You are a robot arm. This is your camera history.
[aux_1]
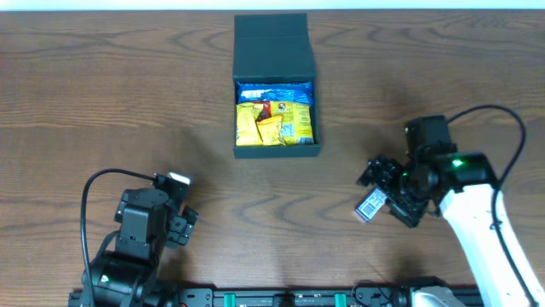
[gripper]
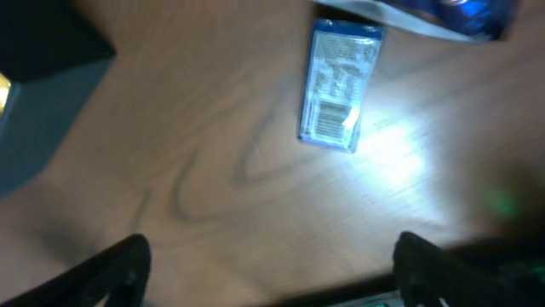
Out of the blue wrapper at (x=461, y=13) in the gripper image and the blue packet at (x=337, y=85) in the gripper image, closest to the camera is the blue wrapper.
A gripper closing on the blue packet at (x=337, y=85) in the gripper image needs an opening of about 3.5 centimeters.
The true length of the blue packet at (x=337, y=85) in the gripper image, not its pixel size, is 7.5 centimeters.
